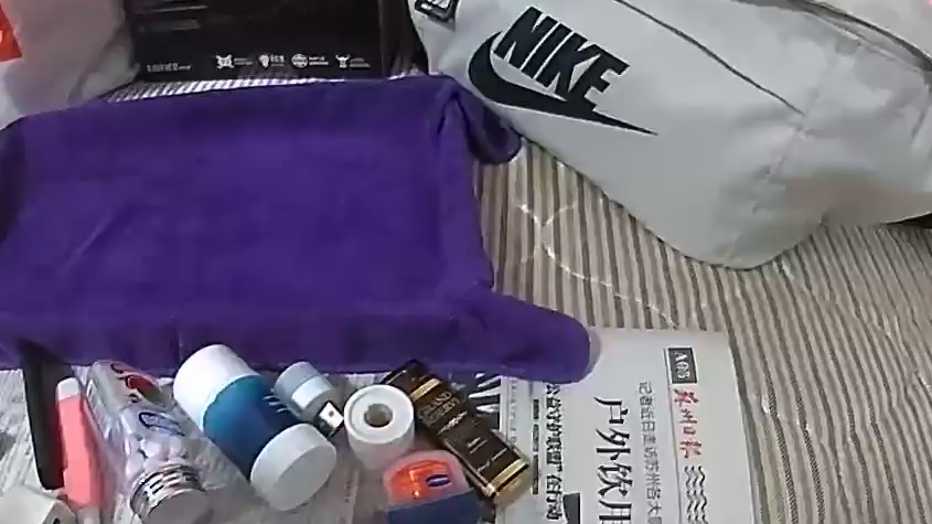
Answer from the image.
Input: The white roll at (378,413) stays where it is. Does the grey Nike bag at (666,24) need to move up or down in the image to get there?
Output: down
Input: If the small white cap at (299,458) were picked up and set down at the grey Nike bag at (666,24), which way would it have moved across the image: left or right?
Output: right
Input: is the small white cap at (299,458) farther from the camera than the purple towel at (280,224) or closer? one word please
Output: closer
